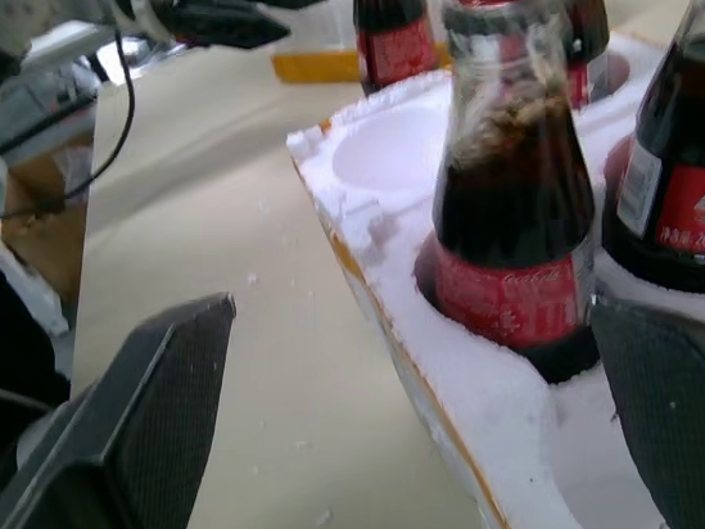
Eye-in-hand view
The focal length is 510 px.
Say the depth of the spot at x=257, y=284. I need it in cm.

About 34.0 cm

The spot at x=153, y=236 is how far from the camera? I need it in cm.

About 41.0 cm

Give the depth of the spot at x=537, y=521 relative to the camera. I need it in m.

About 0.115 m

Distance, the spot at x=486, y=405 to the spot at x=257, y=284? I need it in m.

About 0.228 m

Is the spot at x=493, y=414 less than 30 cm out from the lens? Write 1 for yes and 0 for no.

1

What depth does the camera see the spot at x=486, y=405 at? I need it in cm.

About 13.7 cm

